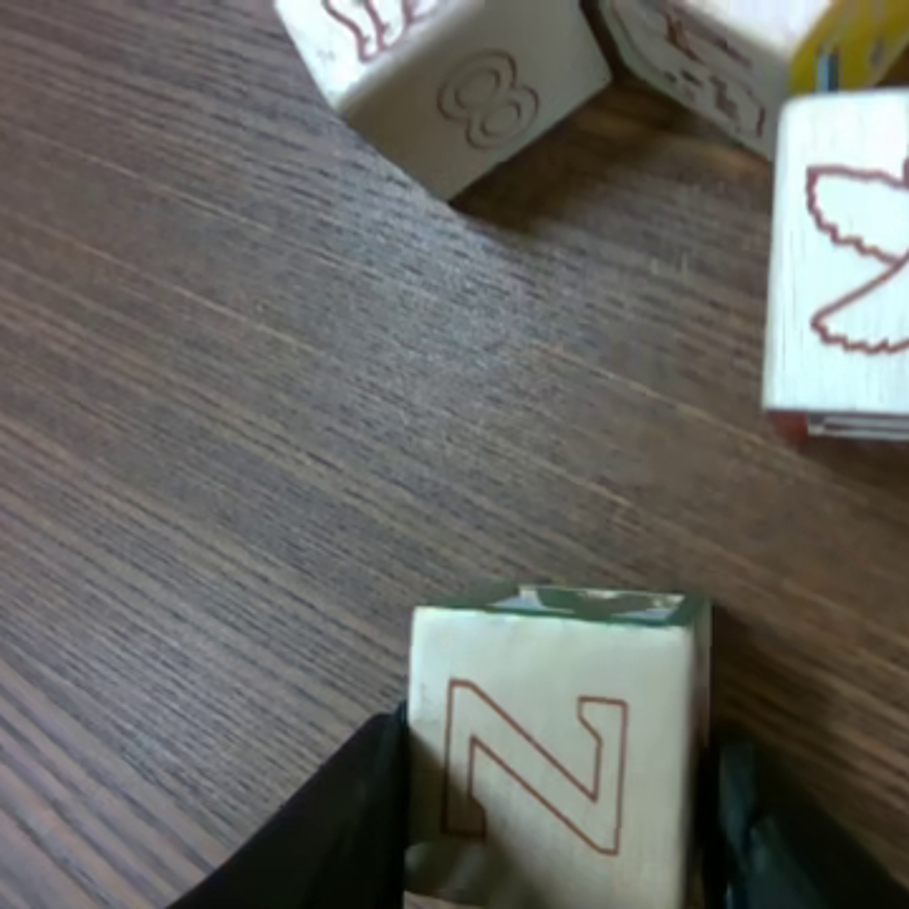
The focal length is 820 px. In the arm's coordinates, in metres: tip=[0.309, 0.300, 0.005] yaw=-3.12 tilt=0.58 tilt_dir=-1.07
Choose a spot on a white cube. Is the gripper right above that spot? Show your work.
White cube: at (556, 672)
Spot straight below the gripper: (556, 753)
Gap right in the picture ≈ 0.003 m
Gap up in the picture ≈ 0.012 m
Picture right, in the arm's axes = (cos(yaw), sin(yaw)) = (cos(-3.12), sin(-3.12)) = (-1.000, -0.022)
Picture up, in the arm's axes = (-sin(yaw), cos(yaw)) = (0.022, -1.000)
Move = gap right · picture right + gap up · picture up = 0.003 · (-1.000, -0.022) + 0.012 · (0.022, -1.000) = (-0.003, -0.012) m
Target = tip + move = (0.309, 0.300) + (-0.003, -0.012) = (0.306, 0.288) m
Distance to move = √((-0.003)² + (-0.012)²) = 0.012 m
Lined up (within 0.02 m)? 0.012 < 0.02, so yes
